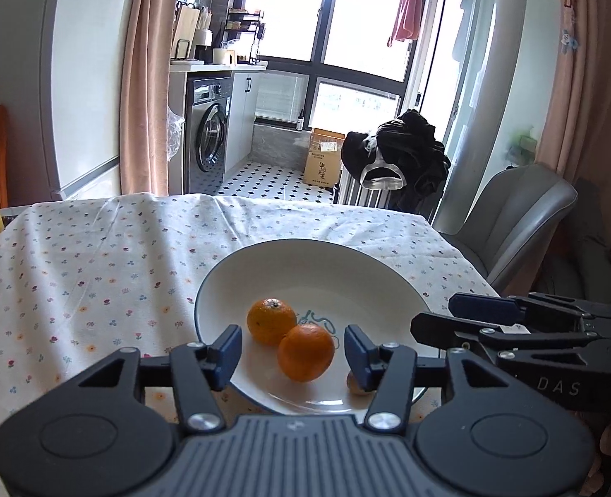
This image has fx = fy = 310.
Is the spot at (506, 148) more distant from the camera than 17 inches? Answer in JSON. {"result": true}
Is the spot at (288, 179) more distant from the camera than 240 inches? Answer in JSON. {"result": false}
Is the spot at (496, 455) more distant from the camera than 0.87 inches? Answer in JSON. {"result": true}
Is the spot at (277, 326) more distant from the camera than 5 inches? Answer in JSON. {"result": true}
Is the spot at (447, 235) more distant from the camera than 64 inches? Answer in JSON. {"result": false}
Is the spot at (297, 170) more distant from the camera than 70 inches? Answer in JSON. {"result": true}
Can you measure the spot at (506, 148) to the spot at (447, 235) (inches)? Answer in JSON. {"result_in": 19.0}
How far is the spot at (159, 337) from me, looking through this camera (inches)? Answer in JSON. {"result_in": 9.2}
